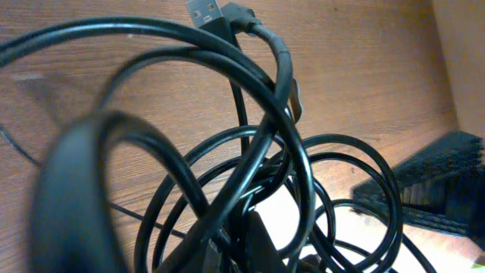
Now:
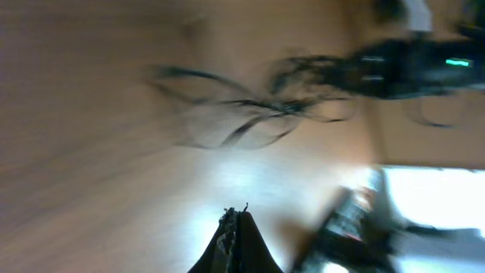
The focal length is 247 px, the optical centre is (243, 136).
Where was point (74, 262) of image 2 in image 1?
out of view
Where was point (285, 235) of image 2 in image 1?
out of view
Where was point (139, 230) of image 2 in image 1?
out of view
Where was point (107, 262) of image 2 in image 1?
out of view
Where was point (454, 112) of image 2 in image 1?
out of view
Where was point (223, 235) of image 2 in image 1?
on the gripper
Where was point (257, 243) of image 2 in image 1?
on the gripper
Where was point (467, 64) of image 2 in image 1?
out of view
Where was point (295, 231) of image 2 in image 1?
out of view
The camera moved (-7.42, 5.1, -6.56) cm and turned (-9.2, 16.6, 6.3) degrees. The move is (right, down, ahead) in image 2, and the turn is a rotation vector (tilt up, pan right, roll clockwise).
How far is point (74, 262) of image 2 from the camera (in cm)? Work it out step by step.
Same point in image 1: out of view, so can't triangulate
Depth by eye ≈ 23.1 cm
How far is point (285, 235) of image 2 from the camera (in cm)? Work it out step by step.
Same point in image 1: out of view, so can't triangulate
Depth by eye ≈ 46.8 cm
